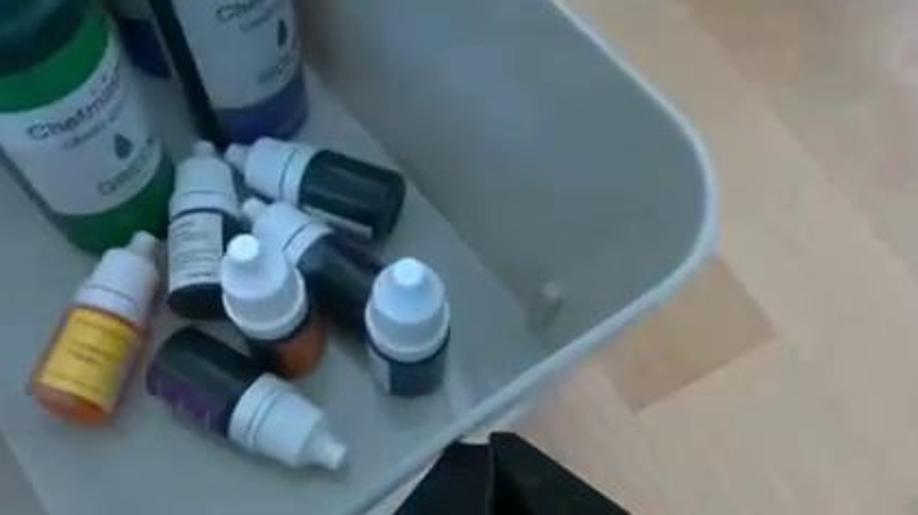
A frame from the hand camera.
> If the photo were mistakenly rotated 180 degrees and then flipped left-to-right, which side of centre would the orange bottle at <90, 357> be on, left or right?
Left
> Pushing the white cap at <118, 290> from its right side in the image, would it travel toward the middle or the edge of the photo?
The edge
